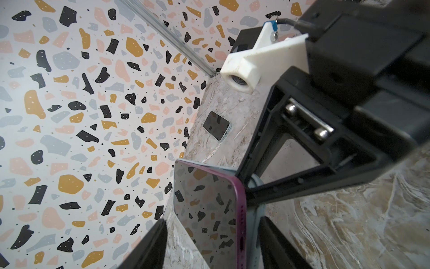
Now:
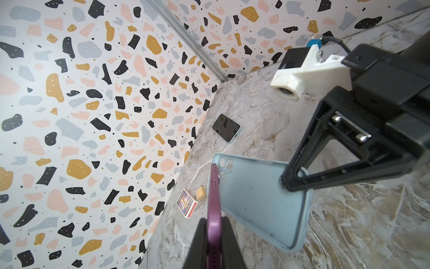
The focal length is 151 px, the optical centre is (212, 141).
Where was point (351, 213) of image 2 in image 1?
[343, 207]
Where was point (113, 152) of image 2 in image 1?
[105, 163]
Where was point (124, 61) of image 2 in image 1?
[105, 68]
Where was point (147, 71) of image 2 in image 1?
[131, 75]
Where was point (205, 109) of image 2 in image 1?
[195, 107]
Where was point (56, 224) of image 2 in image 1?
[54, 241]
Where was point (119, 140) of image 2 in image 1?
[109, 150]
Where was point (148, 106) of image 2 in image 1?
[136, 112]
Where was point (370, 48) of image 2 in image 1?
moved
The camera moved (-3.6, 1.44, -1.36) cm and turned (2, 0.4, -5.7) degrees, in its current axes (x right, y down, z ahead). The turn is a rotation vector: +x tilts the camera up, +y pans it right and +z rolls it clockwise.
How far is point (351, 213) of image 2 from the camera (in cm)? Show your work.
Same point in image 1: (343, 207)
Lens distortion: small, but non-square pixels can throw off triangulation
Estimated depth ~ 24.3 cm
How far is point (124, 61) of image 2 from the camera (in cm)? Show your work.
Same point in image 1: (105, 68)
Lens distortion: small, but non-square pixels can throw off triangulation
Estimated depth ~ 54.9 cm
